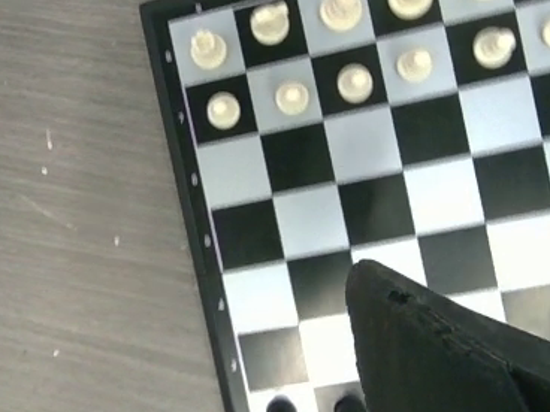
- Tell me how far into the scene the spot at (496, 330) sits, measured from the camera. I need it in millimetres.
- Roughly 106 mm.
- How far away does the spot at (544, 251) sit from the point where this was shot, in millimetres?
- 324 mm, roughly.
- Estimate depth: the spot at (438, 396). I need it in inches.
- 4.2 in or so.
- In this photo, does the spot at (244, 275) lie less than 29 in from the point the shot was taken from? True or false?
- true
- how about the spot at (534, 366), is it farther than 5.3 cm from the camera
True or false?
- true
